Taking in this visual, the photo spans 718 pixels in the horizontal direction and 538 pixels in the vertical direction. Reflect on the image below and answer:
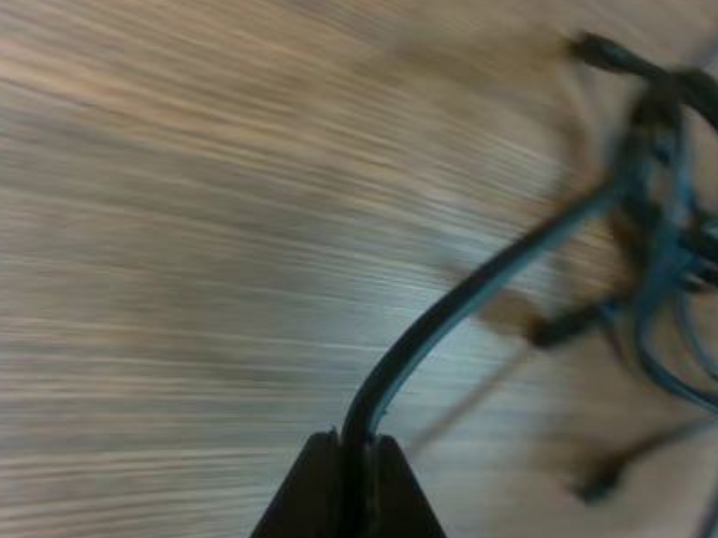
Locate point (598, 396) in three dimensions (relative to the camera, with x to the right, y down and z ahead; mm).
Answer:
(112, 60, 274)

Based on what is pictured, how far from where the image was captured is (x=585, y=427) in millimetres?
271

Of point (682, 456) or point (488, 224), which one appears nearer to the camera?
point (488, 224)

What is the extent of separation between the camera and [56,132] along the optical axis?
0.463 feet

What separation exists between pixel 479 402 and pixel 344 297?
0.258 feet

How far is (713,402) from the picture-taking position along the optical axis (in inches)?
13.21

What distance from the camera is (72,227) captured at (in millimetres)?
146

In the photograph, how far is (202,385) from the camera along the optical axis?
16.9 centimetres

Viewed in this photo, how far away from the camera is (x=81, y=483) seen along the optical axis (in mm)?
154

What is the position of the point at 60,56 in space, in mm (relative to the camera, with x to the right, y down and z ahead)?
(-73, -52, 140)

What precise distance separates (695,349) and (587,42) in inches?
7.17

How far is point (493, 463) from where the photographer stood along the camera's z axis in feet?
0.789

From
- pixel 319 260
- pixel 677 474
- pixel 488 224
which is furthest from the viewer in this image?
pixel 677 474

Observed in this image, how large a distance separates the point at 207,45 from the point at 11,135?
0.055m

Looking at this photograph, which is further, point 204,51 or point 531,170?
point 531,170

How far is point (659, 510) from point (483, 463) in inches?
5.84

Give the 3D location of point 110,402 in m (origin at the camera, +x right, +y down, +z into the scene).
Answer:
(-0.066, 0.035, 0.156)

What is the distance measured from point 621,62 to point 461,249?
0.110 metres

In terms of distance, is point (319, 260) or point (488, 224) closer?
point (319, 260)

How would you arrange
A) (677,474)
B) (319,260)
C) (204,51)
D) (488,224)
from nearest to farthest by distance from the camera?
(204,51)
(319,260)
(488,224)
(677,474)

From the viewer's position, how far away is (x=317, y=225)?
0.601 feet

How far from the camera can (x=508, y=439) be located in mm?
244

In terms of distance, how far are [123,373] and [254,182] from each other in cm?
6.4
